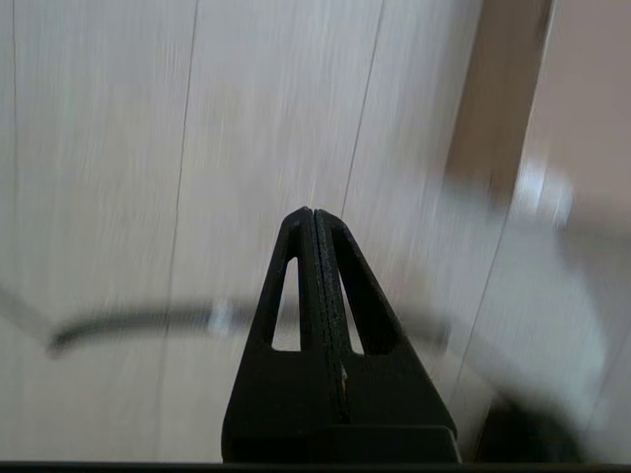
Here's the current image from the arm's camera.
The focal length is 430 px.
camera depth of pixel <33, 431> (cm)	62.0
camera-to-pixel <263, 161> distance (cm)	54.2
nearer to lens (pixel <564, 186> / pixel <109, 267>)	pixel <564, 186>
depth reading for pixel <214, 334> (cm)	59.6
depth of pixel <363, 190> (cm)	55.8
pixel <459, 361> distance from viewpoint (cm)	62.6
